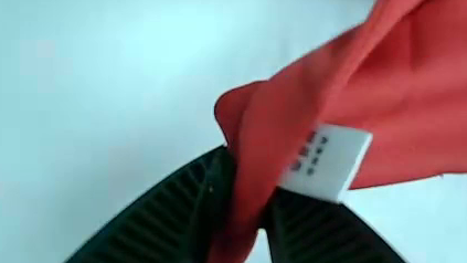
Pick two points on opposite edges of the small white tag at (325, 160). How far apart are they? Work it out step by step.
Physical size ≈ 1.4 cm
Opposite edges: (304, 149), (355, 175)
Size in the image = sqrt((355 - 304)^2 + (175 - 149)^2) = 57 px
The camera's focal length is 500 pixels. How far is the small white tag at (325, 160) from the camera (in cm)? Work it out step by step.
Depth = focal length * physical size / size in the image = 500 * 1.4 / 57 = 12.3 cm
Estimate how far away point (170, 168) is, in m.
0.279
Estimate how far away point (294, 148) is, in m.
0.121
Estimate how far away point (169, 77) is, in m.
0.270
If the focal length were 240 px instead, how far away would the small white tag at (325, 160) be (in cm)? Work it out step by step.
Depth = focal length * physical size / size in the image = 240 * 1.4 / 57 = 5.9 cm
